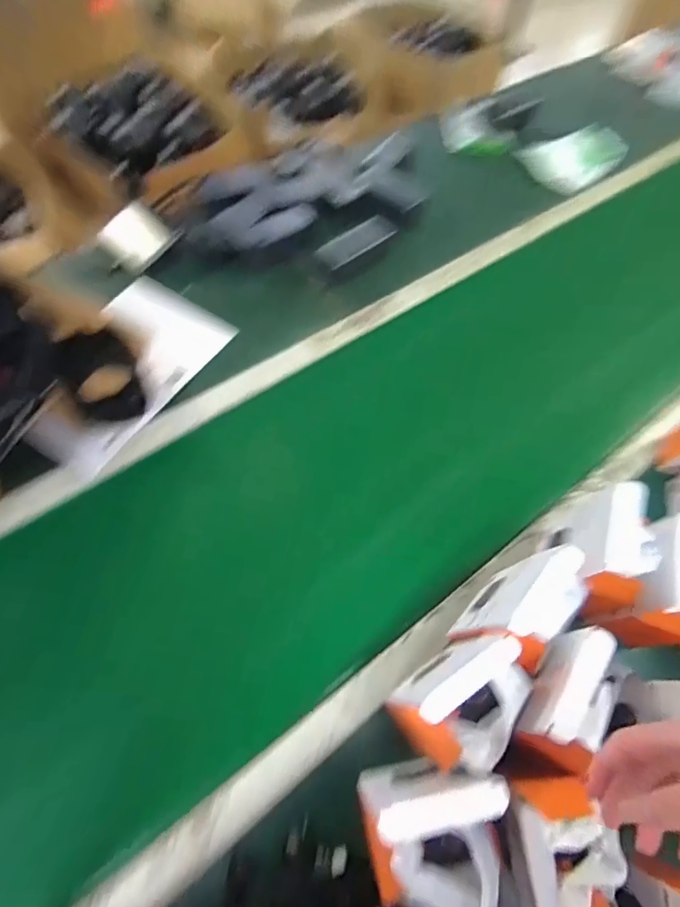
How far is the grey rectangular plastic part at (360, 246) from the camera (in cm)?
79.5
